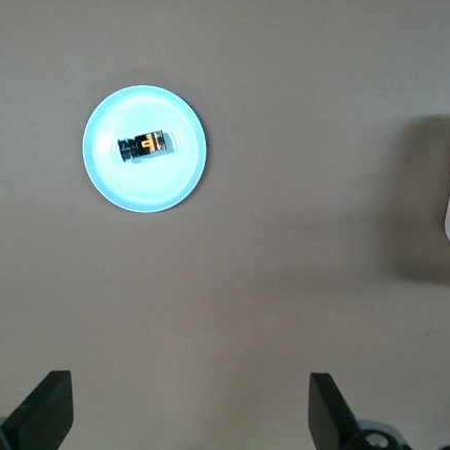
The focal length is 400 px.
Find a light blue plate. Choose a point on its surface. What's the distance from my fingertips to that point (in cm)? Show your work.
Where the fingertips would meet: at (191, 394), depth ≈ 16.4 cm
Light blue plate: at (152, 183), depth ≈ 61.5 cm
Forward = object depth - fingertip depth = 61.5 - 16.4 = 45.1 cm
Right of the fingertips ≈ -8.7 cm
Down from the fingertips ≈ -15.2 cm
Distance = √(forward² + right² + down²) = √(45.1² + (-8.7)² + (-15.2)²) = 48.4 cm
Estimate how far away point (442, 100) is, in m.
0.589
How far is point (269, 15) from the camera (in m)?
0.576
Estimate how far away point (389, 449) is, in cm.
10.1
